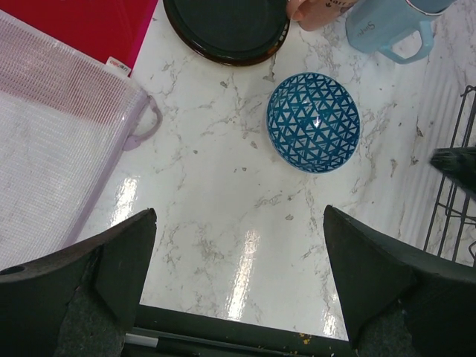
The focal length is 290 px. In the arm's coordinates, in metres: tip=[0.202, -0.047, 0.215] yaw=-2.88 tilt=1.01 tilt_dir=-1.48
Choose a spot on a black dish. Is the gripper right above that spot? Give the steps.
Black dish: at (235, 33)
Going straight down, the gripper lands at: (197, 212)
Offset right in the image ≈ 0.039 m
Offset up in the image ≈ 0.211 m
Image right, in the arm's axes = (cos(yaw), sin(yaw)) = (cos(-2.88), sin(-2.88)) = (-0.966, -0.259)
Image up, in the arm's axes = (-sin(yaw), cos(yaw)) = (0.259, -0.966)
Move = offset right × image right + offset up × image up = 0.039 × (-0.966, -0.259) + 0.211 × (0.259, -0.966) = (0.017, -0.214) m
New position = tip + move = (0.202, -0.047) + (0.017, -0.214) = (0.219, -0.261) m
Length of the move = √(0.017² + (-0.214)²) = 0.215 m
Lined up (within 0.02 m)? 0.215 ≥ 0.02, so no
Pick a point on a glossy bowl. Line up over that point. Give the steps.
Glossy bowl: at (313, 122)
Going straight down, the gripper lands at: (197, 212)
Offset right in the image ≈ 0.145 m
Offset up in the image ≈ 0.114 m
Image right, in the arm's axes = (cos(yaw), sin(yaw)) = (cos(-2.88), sin(-2.88)) = (-0.966, -0.259)
Image up, in the arm's axes = (-sin(yaw), cos(yaw)) = (0.259, -0.966)
Move = offset right × image right + offset up × image up = 0.145 × (-0.966, -0.259) + 0.114 × (0.259, -0.966) = (-0.111, -0.148) m
New position = tip + move = (0.202, -0.047) + (-0.111, -0.148) = (0.091, -0.195) m
Length of the move = √((-0.111)² + (-0.148)²) = 0.185 m
Lined up before the move (within 0.02 m)? 0.185 ≥ 0.02, so no
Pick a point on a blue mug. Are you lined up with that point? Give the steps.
Blue mug: at (377, 24)
Going straight down, the gripper lands at: (197, 212)
Offset right in the image ≈ 0.209 m
Offset up in the image ≈ 0.228 m
Image right, in the arm's axes = (cos(yaw), sin(yaw)) = (cos(-2.88), sin(-2.88)) = (-0.966, -0.259)
Image up, in the arm's axes = (-sin(yaw), cos(yaw)) = (0.259, -0.966)
Move = offset right × image right + offset up × image up = 0.209 × (-0.966, -0.259) + 0.228 × (0.259, -0.966) = (-0.143, -0.274) m
New position = tip + move = (0.202, -0.047) + (-0.143, -0.274) = (0.059, -0.321) m
Length of the move = √((-0.143)² + (-0.274)²) = 0.309 m
Lined up (within 0.02 m)? 0.309 ≥ 0.02, so no
